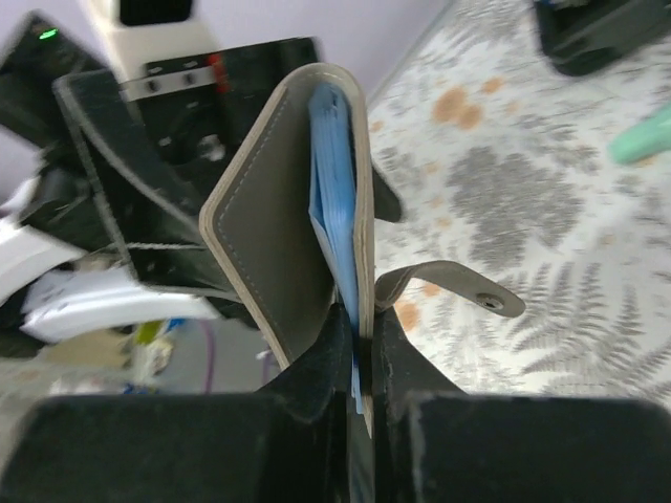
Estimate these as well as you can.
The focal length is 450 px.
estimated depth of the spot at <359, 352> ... 9.8 cm
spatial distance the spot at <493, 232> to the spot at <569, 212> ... 6.9 cm
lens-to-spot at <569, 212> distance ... 35.0 cm
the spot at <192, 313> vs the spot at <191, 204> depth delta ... 27.9 cm
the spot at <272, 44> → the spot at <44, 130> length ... 14.0 cm
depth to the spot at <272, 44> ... 25.9 cm
